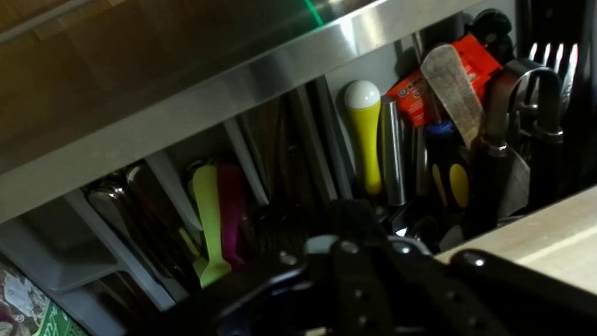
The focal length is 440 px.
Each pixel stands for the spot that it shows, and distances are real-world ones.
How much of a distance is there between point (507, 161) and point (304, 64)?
26.7 centimetres

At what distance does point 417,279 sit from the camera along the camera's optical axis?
0.107 m

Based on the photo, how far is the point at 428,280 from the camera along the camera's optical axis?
10.6 centimetres

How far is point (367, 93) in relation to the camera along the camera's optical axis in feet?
1.128

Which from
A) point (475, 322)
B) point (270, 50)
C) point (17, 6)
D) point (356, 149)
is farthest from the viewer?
point (17, 6)

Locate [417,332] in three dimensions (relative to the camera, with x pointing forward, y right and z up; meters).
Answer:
(0.097, 0.026, -0.036)

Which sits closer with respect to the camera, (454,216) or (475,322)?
(475,322)

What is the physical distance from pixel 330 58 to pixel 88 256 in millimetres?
294

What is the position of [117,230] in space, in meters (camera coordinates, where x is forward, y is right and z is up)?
(0.348, -0.147, -0.051)

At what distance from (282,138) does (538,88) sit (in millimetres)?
198

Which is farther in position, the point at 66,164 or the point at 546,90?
the point at 546,90

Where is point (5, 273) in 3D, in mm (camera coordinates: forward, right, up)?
(318, -222, -80)

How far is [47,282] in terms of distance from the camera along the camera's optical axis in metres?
0.347

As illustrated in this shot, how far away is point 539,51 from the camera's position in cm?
37.4

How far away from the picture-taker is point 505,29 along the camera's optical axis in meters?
0.334

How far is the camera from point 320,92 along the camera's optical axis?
0.331 metres

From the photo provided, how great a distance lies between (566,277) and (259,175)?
22.1cm

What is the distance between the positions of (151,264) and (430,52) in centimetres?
28.4

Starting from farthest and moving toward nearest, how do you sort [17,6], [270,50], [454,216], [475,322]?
1. [17,6]
2. [454,216]
3. [270,50]
4. [475,322]

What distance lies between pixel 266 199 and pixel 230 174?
0.135ft

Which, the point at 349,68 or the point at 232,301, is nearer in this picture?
the point at 232,301

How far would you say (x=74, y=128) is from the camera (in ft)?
0.582

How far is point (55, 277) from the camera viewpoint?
35.7cm
